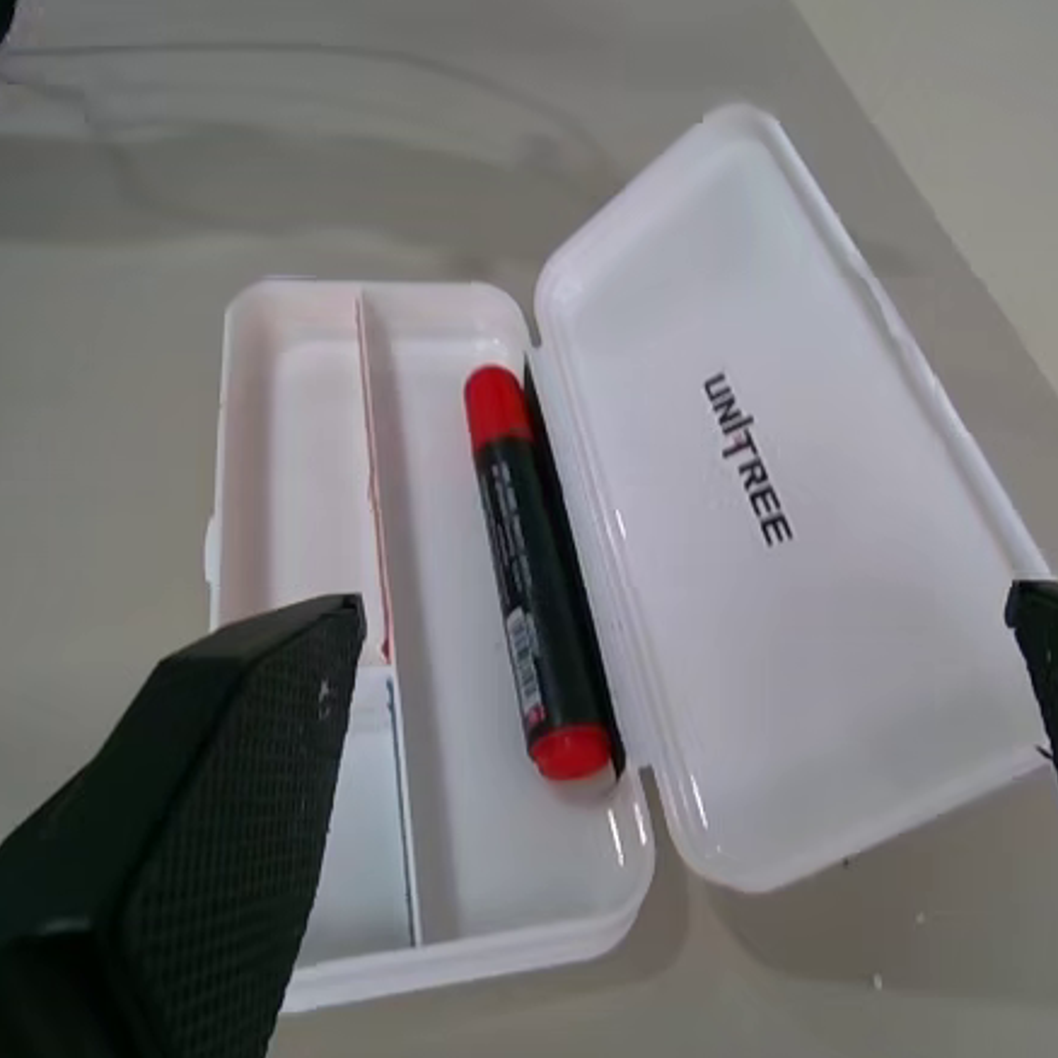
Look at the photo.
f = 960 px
* **width across the lid at pixel (800, 535) (centimetres):** 9.3
* **the marker at pixel (559, 704)_width (centimetres):** 1.6
* **camera range to the marker at pixel (559, 704) (centimetres):** 21.0
